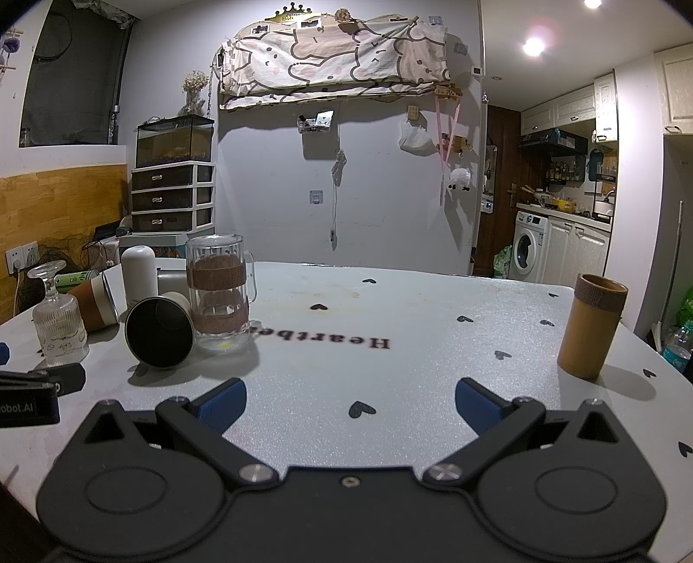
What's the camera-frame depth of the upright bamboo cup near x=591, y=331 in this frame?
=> 12.1in or so.
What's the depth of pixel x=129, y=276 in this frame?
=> 16.4in or so.
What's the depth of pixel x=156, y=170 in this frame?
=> 41.1in or so.
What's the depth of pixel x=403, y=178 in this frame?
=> 47.7in or so.
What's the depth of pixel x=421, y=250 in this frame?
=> 51.3in or so.
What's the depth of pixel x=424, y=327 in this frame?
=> 18.0in or so.
